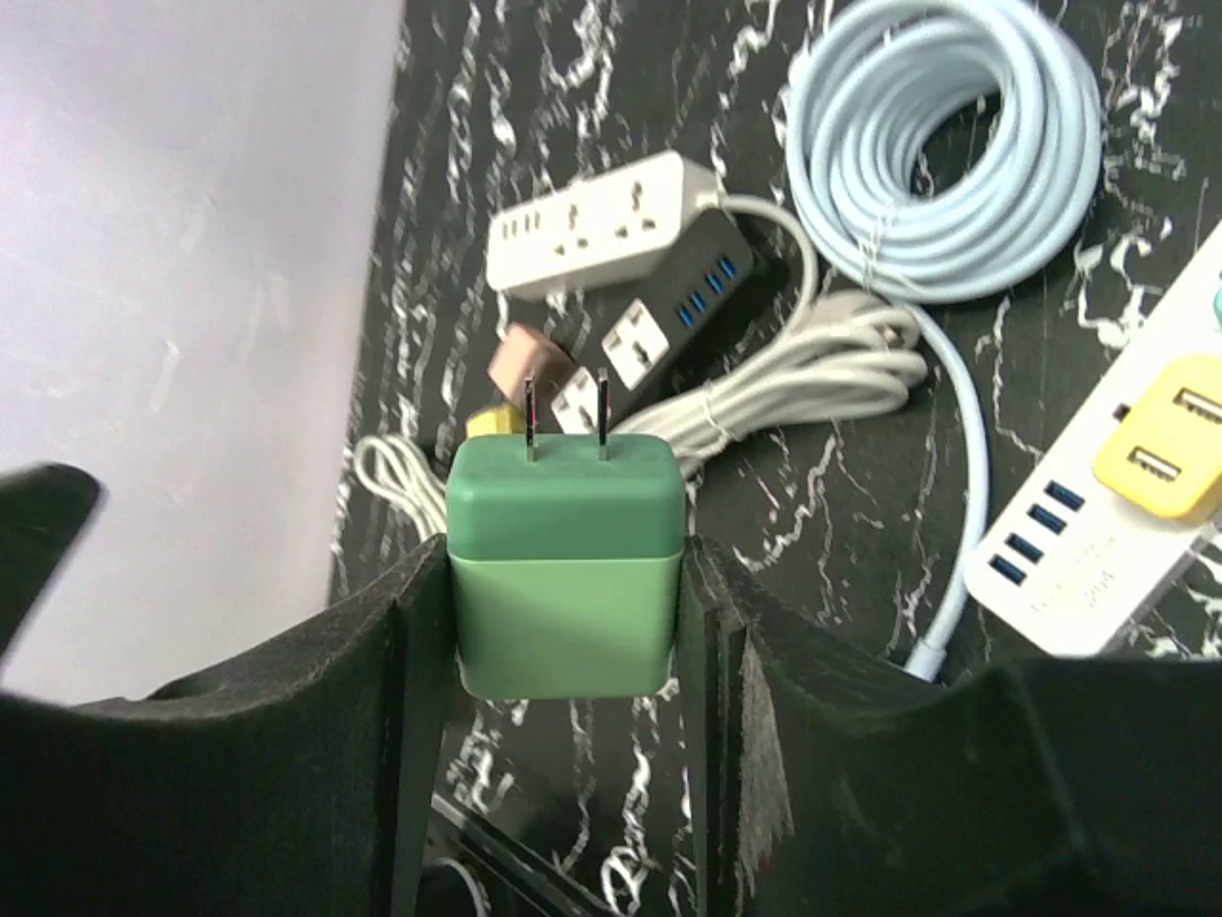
Question: Towing the black strip at 678,306 and the green two-prong plug at 566,610 away from the lens together, is the black strip at 678,306 the trailing one?
Answer: no

Question: If the arm adds an item to the right end of the row formed by the green two-prong plug at 566,610 and the yellow plug at 1169,432, which one does it go next to, the yellow plug at 1169,432 or the green two-prong plug at 566,610?
Answer: the yellow plug

Question: Comparing closeness to the camera, which of these claims is a mistake: the green two-prong plug at 566,610 is nearer or the black strip at 678,306 is nearer?
Answer: the black strip is nearer

Question: If something struck the yellow plug at 1169,432 on its right as seen in the photo, would the yellow plug at 1169,432 move toward the edge or the middle of the frame?
Answer: the middle

